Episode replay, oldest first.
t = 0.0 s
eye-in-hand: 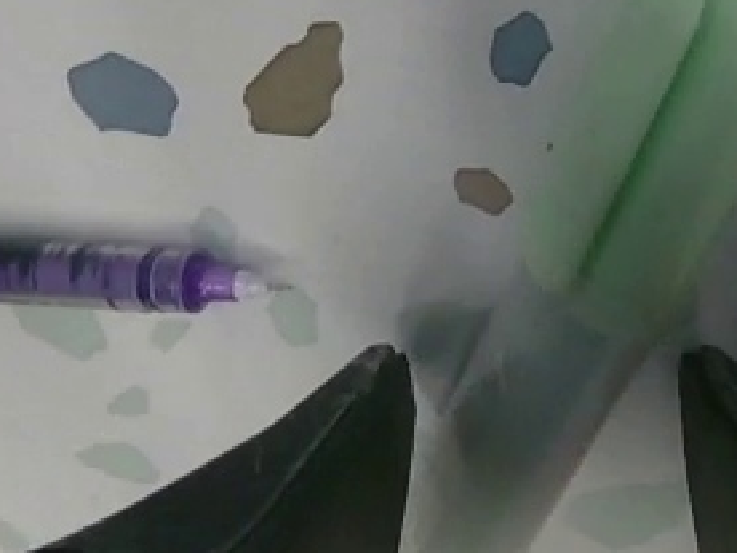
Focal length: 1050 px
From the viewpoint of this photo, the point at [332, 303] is 16.0 centimeters away.
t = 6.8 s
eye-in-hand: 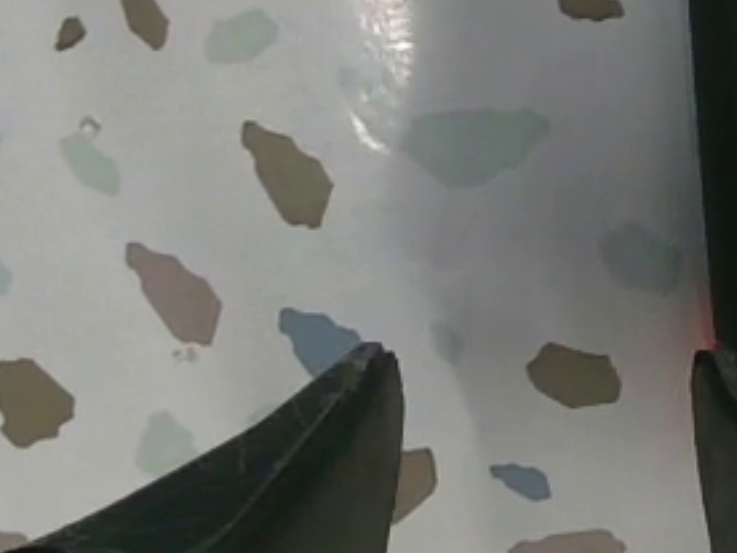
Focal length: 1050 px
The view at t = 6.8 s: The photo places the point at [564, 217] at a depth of 16.1 centimeters.
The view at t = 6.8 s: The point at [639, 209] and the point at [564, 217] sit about 1.2 centimeters from each other.
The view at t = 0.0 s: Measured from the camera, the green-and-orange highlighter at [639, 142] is 12.6 centimeters away.
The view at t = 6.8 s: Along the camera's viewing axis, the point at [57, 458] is 20.7 centimeters out.
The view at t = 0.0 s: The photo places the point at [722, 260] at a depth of 13.7 centimeters.
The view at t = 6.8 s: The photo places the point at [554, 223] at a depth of 16.2 centimeters.
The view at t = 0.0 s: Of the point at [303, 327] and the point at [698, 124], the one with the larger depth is the point at [303, 327].
